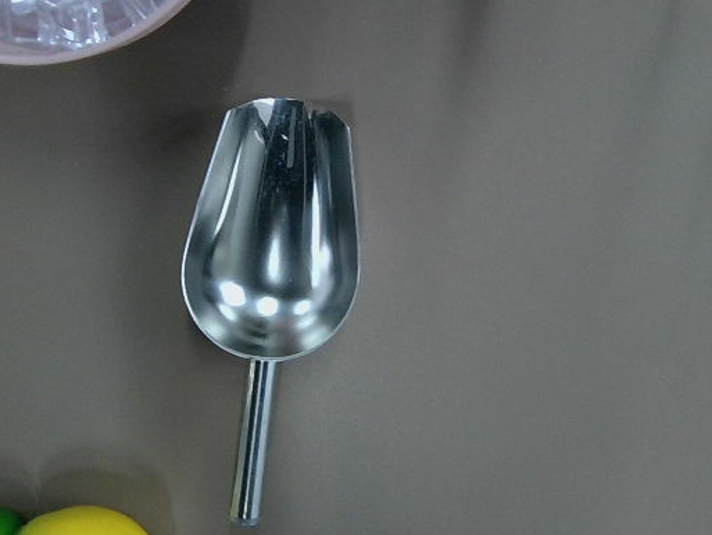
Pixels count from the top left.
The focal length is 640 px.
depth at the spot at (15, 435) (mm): 407
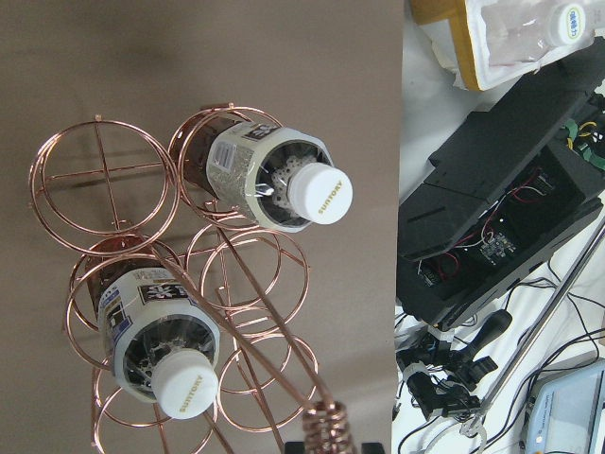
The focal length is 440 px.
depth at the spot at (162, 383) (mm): 233
